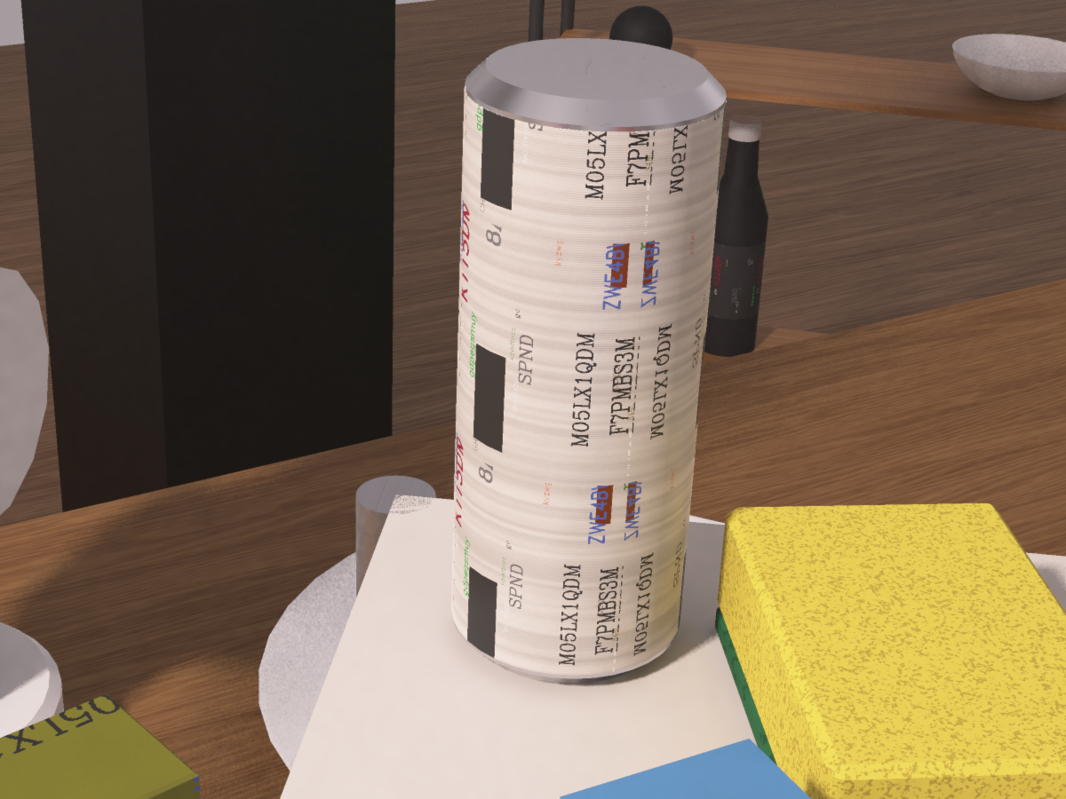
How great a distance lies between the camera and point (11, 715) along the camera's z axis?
2.163ft

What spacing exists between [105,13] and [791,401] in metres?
1.245

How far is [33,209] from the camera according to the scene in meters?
3.719

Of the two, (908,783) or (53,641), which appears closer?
(908,783)

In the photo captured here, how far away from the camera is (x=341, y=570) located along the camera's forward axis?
78.1 cm

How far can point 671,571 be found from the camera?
0.406m

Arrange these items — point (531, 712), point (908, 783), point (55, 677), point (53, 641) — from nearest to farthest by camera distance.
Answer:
point (908, 783)
point (531, 712)
point (55, 677)
point (53, 641)

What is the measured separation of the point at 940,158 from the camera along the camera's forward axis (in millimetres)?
4254

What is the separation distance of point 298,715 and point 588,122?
397 mm

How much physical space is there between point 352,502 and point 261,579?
79 millimetres

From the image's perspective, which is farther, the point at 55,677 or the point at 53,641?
the point at 53,641

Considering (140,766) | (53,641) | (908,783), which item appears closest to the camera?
(908,783)

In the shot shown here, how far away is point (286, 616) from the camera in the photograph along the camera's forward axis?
74.6 cm

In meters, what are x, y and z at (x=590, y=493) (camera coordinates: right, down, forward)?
(0.012, 0.020, 0.384)

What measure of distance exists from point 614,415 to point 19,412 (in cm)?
31.7

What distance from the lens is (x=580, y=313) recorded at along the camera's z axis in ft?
1.202

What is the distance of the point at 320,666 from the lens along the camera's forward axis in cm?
72.8

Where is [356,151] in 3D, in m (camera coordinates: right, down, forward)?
(-0.201, -0.283, 2.102)

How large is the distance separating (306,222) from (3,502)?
4.912 ft

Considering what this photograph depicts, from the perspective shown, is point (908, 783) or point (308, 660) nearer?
point (908, 783)

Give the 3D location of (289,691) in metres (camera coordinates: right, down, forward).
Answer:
(-0.093, 0.112, 0.705)

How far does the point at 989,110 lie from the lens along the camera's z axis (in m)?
1.587

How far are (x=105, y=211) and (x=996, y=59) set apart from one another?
40.67 inches
